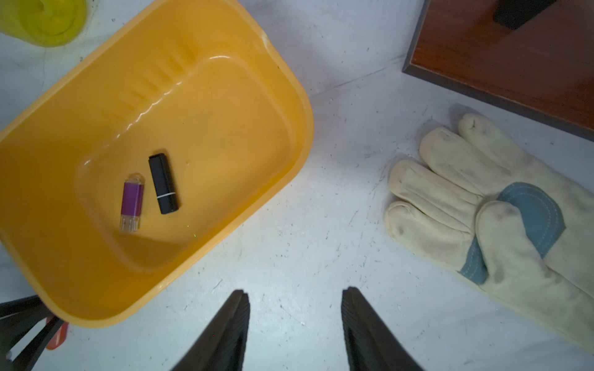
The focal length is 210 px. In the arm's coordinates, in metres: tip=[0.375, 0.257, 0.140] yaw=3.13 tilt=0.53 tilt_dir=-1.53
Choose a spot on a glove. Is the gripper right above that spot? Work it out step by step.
Glove: pixel (466, 193)
Going straight down, the gripper lands at: (297, 242)
Gap right in the picture ≈ 0.167 m
Gap up in the picture ≈ 0.049 m
Picture right, in the arm's axes = (cos(yaw), sin(yaw)) = (cos(3.13), sin(3.13)) = (-1.000, 0.012)
Picture up, in the arm's axes = (-sin(yaw), cos(yaw)) = (-0.012, -1.000)
Move = gap right × picture right + gap up × picture up = 0.167 × (-1.000, 0.012) + 0.049 × (-0.012, -1.000) = (-0.168, -0.047) m
Goal = tip + move = (0.375, 0.257) + (-0.168, -0.047) = (0.207, 0.210) m
Length of the move = √((-0.168)² + (-0.047)²) = 0.174 m
Lined up (within 0.02 m)? 0.174 ≥ 0.02, so no
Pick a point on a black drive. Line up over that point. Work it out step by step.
Black drive: pixel (162, 183)
Going straight down, the gripper lands at: (297, 242)
Gap right in the picture ≈ -0.135 m
Gap up in the picture ≈ 0.054 m
Picture right, in the arm's axes = (cos(yaw), sin(yaw)) = (cos(3.13), sin(3.13)) = (-1.000, 0.012)
Picture up, in the arm's axes = (-sin(yaw), cos(yaw)) = (-0.012, -1.000)
Move = gap right × picture right + gap up × picture up = -0.135 × (-1.000, 0.012) + 0.054 × (-0.012, -1.000) = (0.134, -0.056) m
Goal = tip + move = (0.375, 0.257) + (0.134, -0.056) = (0.509, 0.201) m
Length of the move = √(0.134² + (-0.056)²) = 0.145 m
Lined up before moving (within 0.02 m)? 0.145 ≥ 0.02, so no
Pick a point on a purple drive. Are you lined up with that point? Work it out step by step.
Purple drive: pixel (131, 202)
Going straight down, the gripper lands at: (297, 242)
Gap right in the picture ≈ -0.167 m
Gap up in the picture ≈ 0.036 m
Picture right, in the arm's axes = (cos(yaw), sin(yaw)) = (cos(3.13), sin(3.13)) = (-1.000, 0.012)
Picture up, in the arm's axes = (-sin(yaw), cos(yaw)) = (-0.012, -1.000)
Move = gap right × picture right + gap up × picture up = -0.167 × (-1.000, 0.012) + 0.036 × (-0.012, -1.000) = (0.167, -0.038) m
Goal = tip + move = (0.375, 0.257) + (0.167, -0.038) = (0.542, 0.219) m
Length of the move = √(0.167² + (-0.038)²) = 0.171 m
Lined up (within 0.02 m)? 0.171 ≥ 0.02, so no
